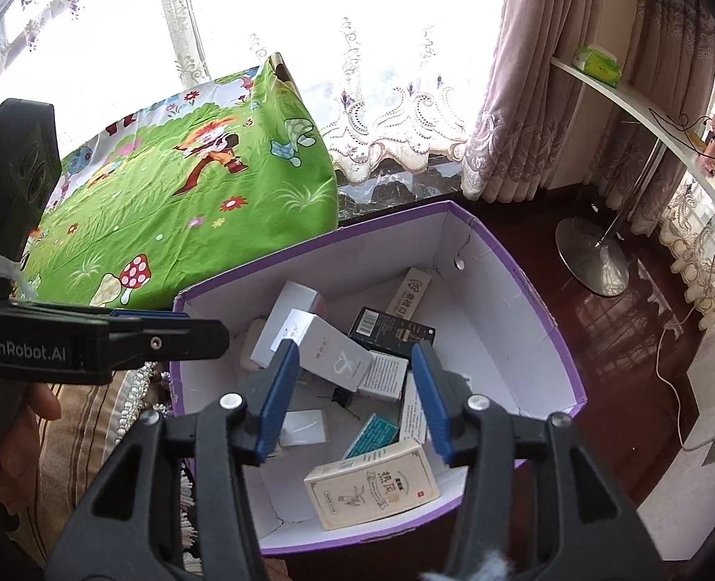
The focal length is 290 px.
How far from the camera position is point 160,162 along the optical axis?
0.408 metres

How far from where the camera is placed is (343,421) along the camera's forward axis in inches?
10.99

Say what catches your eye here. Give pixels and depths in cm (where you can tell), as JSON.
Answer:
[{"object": "purple cardboard box", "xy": [531, 297], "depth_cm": 22.5}, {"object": "green cartoon-print cushion", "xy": [187, 203], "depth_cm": 32.9}, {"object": "white carton", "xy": [333, 349], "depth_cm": 24.2}, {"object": "dark wooden floor", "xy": [637, 336]}]

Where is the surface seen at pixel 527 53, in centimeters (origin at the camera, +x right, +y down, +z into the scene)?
(46.6, -62.8, 48.5)

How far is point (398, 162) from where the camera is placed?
1.018 m

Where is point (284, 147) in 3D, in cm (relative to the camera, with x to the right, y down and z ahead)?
(-9.7, -18.8, 34.4)

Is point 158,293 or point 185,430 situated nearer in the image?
point 185,430

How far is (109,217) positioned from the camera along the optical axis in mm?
341

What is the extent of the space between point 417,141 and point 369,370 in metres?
0.877

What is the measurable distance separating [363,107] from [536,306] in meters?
0.797

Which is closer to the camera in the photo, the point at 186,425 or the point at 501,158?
the point at 186,425

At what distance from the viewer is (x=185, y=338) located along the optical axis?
0.107 meters

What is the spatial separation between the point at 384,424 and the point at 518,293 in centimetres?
17.4

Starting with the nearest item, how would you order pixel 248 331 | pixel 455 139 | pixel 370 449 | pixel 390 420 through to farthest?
pixel 370 449
pixel 390 420
pixel 248 331
pixel 455 139

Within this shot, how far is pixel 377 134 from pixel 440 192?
0.330 m

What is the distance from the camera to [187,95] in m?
0.525

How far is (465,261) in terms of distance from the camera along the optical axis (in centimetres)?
31.4

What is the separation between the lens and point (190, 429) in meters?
0.068
